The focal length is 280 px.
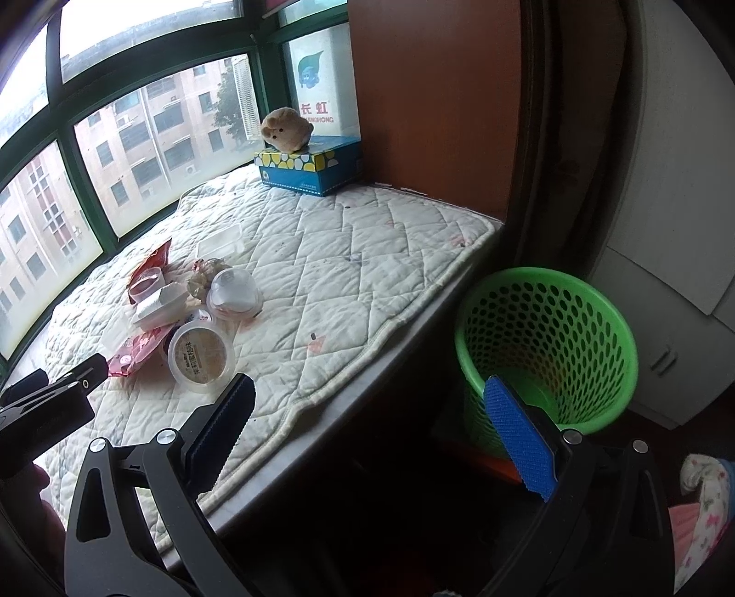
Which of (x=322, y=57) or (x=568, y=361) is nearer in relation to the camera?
(x=568, y=361)

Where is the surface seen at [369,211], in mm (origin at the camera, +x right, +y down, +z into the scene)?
(-1, -140, 453)

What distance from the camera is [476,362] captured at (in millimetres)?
464

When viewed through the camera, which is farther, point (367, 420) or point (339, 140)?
point (339, 140)

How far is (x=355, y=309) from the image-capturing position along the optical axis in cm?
29.9

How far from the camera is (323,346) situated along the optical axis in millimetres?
273

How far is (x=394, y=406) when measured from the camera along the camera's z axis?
0.32m

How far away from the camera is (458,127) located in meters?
0.36

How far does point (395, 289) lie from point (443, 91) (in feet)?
1.01

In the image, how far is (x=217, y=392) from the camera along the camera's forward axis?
0.805 feet

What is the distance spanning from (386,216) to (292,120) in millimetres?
255

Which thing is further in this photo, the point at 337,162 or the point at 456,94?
the point at 337,162

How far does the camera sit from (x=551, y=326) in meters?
0.42

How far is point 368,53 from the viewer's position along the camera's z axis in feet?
1.16

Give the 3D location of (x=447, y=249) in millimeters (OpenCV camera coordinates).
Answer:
(102, -62, 359)

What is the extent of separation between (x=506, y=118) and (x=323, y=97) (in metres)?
0.86

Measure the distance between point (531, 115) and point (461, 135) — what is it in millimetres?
115

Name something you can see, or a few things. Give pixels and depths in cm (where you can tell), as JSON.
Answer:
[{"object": "green mesh basket", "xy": [546, 340]}, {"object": "tan lid", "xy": [201, 351], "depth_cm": 24.2}]
